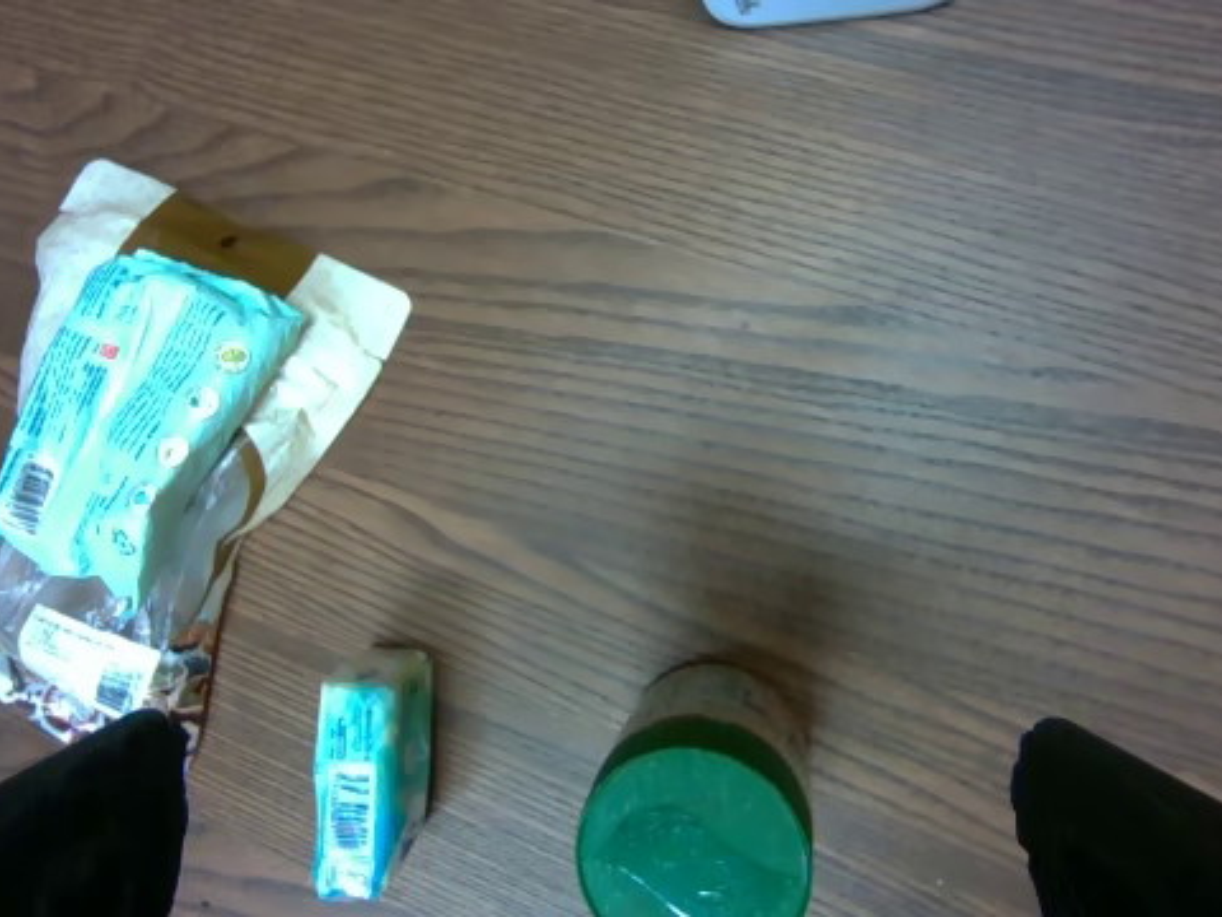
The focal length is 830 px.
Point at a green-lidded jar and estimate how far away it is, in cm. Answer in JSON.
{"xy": [693, 826], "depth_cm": 22.2}
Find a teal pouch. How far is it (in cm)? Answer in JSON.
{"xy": [174, 342], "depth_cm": 29.4}
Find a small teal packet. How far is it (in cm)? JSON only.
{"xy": [370, 765], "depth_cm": 27.9}
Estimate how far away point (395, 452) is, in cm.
32.8
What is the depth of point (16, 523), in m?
0.289
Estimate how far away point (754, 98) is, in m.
0.298
